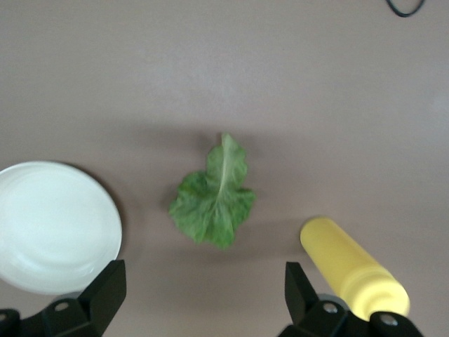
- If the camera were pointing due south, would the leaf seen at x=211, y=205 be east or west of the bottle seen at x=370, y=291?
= east
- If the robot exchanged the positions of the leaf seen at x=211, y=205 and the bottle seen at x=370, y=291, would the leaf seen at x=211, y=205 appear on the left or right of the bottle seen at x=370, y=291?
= right
